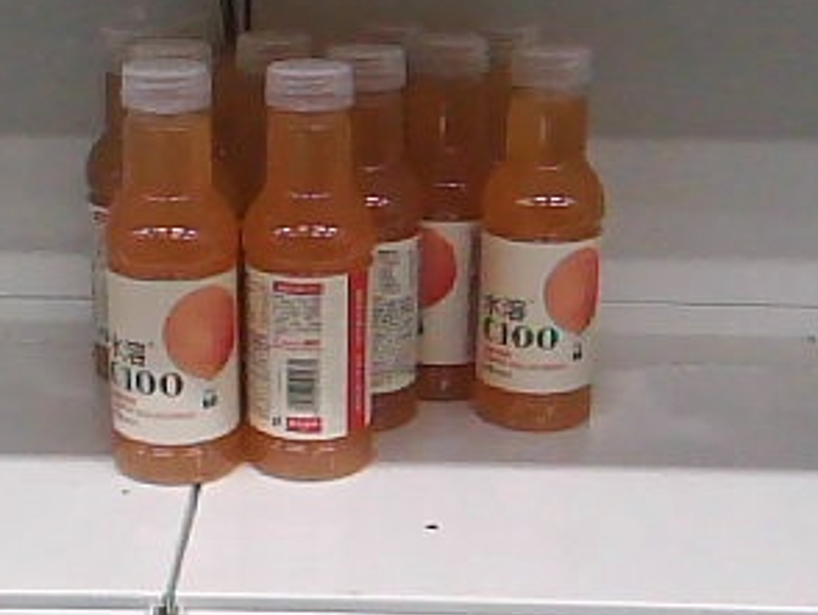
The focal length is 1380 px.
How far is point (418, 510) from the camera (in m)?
0.644
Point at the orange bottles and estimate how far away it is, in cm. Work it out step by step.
Pixel: (310, 274)
Opposite edges: (308, 57), (308, 480)
Size in pixels = 480 - 57 = 423 px
Actual size ≈ 20.0 cm
Distance = focal length * actual size / size in pixels = 1380 * 20.0 / 423 = 65.2 cm
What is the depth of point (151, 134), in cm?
61.7
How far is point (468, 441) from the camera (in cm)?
71.6
